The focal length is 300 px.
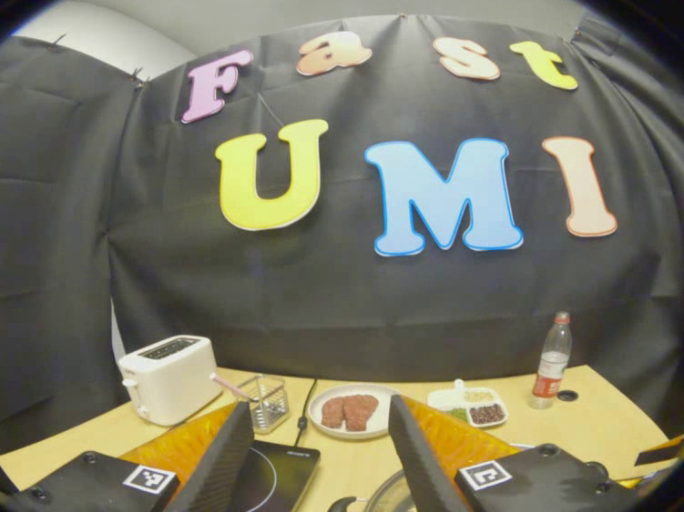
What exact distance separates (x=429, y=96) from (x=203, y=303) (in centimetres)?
97.1

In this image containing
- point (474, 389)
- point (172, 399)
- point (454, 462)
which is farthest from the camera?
point (474, 389)

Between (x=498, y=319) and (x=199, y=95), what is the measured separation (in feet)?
4.310

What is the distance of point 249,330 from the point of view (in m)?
0.774

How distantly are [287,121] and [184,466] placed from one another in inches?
35.85

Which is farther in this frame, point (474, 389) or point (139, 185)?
point (139, 185)

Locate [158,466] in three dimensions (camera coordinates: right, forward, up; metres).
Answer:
(-0.064, 0.062, -0.085)

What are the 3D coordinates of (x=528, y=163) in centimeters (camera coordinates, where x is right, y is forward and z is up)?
(51.5, 64.2, 29.6)

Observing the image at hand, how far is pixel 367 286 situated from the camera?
71.8 cm

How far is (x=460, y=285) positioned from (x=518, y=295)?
164 millimetres

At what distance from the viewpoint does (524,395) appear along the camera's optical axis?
0.509 metres

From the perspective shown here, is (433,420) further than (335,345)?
No

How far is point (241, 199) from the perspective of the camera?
0.784 metres

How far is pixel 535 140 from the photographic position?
2.093ft

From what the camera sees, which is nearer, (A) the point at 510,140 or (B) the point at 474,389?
(B) the point at 474,389

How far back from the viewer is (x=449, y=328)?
0.668 meters

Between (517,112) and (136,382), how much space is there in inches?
49.16

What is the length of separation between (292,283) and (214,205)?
1.187 ft

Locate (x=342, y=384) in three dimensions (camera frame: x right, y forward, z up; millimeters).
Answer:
(6, 699, -382)

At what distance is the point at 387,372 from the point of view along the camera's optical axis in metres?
0.694

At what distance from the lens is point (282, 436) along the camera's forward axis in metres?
0.461

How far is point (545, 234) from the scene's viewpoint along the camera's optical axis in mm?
626

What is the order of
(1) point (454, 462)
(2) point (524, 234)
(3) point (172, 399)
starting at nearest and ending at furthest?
(1) point (454, 462) → (3) point (172, 399) → (2) point (524, 234)
